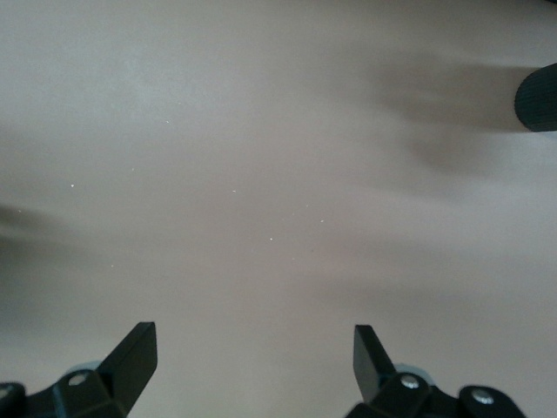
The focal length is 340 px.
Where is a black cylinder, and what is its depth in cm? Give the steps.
Position in the image: (536, 93)
Endpoints: (535, 70), (535, 131)
Apparent span = 131 - 70 = 61 px
Real span ~ 8.5 cm
Depth = focal length * real span / apparent span = 340 * 8.5 / 61 = 47.4 cm
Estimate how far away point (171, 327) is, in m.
0.587
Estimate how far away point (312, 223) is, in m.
0.549
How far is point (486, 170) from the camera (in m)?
0.529
